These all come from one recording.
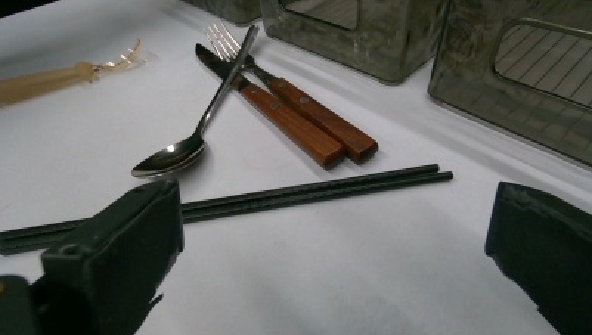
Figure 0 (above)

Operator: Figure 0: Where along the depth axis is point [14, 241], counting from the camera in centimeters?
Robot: Close to 17.0 centimetres.
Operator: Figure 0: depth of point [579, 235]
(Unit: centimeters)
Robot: Looks like 6.0 centimetres.
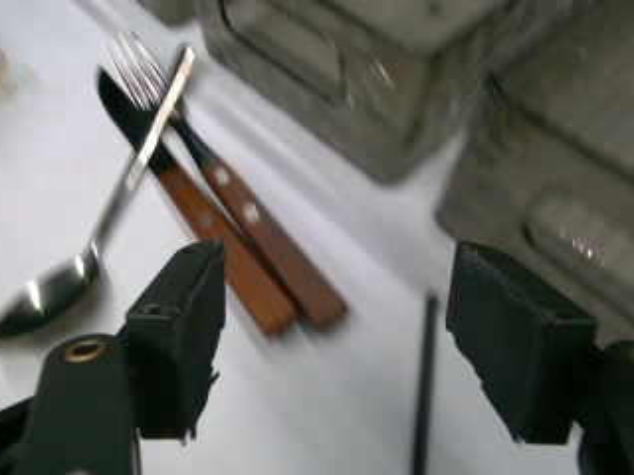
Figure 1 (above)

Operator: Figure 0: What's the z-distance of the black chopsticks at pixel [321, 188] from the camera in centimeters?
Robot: Approximately 17.0 centimetres.
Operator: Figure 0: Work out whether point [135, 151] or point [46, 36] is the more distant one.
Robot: The farther one is point [46, 36].
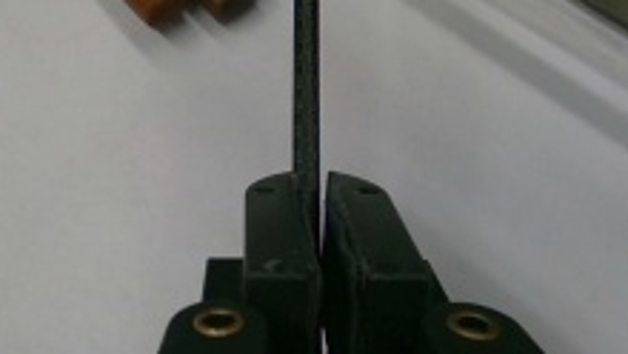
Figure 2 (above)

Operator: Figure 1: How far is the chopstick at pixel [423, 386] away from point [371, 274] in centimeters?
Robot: Roughly 5.0 centimetres in a straight line.
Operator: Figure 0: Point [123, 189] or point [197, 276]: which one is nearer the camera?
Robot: Point [197, 276] is nearer the lens.
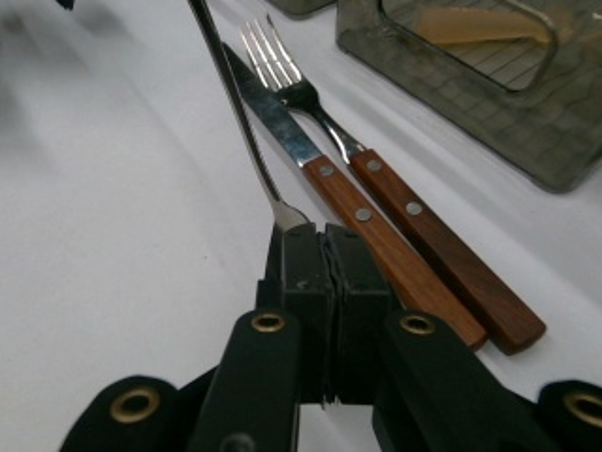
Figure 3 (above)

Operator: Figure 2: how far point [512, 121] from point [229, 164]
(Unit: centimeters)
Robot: It's about 7.5 centimetres.
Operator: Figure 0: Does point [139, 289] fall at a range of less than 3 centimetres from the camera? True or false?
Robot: false
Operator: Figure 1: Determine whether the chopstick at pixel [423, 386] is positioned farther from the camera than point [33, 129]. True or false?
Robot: false
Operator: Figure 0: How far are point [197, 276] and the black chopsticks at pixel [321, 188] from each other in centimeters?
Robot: That's roughly 7.4 centimetres.
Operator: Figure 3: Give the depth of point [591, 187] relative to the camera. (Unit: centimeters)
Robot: It's about 18.2 centimetres away.
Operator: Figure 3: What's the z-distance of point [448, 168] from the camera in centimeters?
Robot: 18.9 centimetres, roughly.
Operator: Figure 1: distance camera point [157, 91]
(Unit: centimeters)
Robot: Point [157, 91] sits about 24.0 centimetres away.
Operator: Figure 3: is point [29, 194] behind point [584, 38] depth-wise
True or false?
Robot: true
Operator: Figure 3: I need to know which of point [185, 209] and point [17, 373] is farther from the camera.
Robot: That's point [185, 209].
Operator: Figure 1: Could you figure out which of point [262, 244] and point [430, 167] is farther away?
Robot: Probably point [430, 167].
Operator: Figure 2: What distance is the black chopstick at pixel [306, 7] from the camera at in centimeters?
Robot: 12.2 centimetres, roughly.
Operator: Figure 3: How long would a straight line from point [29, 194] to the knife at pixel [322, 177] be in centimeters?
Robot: Estimated: 13.7 centimetres.
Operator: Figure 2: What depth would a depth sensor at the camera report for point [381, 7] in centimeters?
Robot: Looks like 18.6 centimetres.
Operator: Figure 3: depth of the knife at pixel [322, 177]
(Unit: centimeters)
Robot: Looks like 17.5 centimetres.
